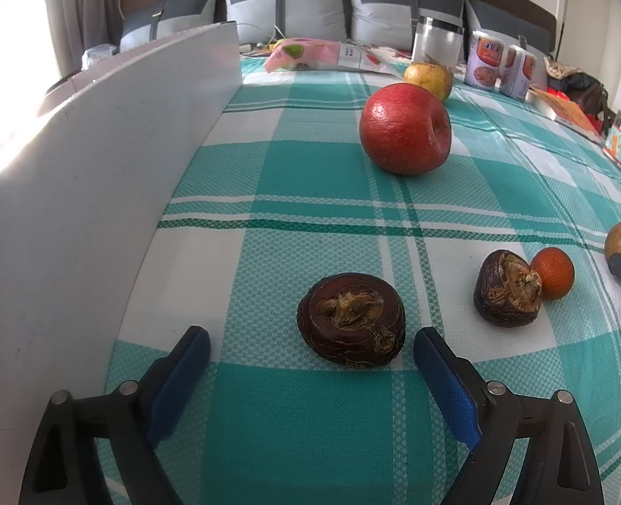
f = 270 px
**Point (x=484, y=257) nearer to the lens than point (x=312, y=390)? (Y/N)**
N

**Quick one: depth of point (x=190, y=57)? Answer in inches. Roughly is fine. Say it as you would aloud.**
Seven inches

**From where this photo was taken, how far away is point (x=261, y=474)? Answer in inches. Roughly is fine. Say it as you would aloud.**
Three inches

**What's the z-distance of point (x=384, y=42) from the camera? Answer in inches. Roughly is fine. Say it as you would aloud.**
Thirty-six inches

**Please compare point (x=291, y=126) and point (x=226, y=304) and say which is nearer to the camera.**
Point (x=226, y=304)

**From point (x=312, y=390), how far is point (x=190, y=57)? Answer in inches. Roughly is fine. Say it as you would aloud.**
Ten inches

